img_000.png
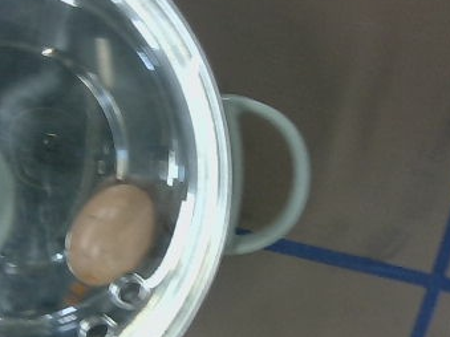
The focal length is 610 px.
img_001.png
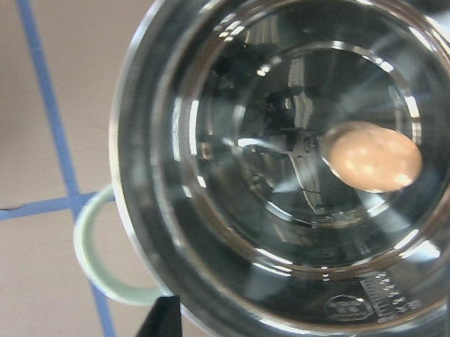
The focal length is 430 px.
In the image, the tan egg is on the right.
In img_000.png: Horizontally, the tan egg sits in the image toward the left.
